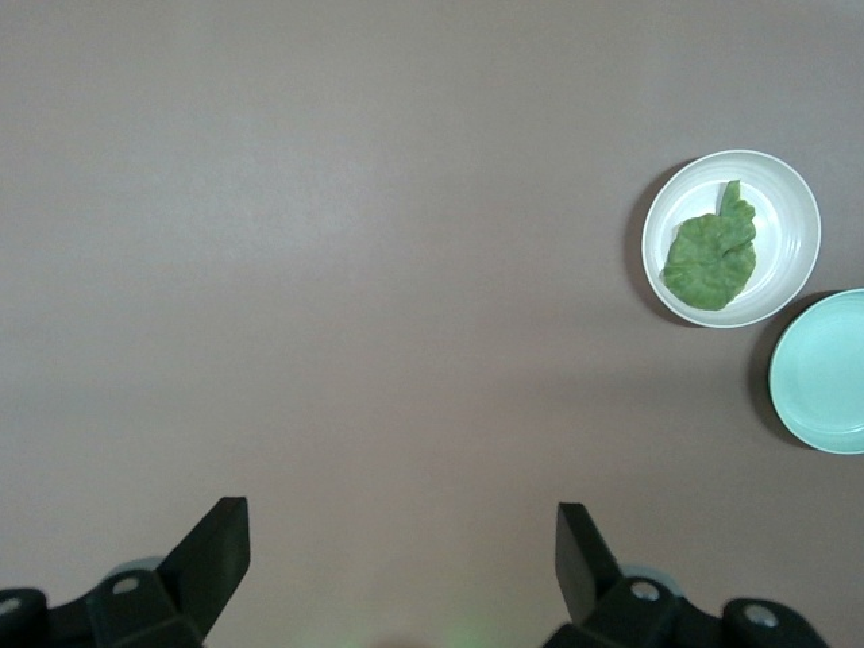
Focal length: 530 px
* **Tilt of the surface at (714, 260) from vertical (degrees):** 84
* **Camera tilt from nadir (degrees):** 9
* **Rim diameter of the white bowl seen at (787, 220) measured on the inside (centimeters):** 18.3
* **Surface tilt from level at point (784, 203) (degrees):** 17
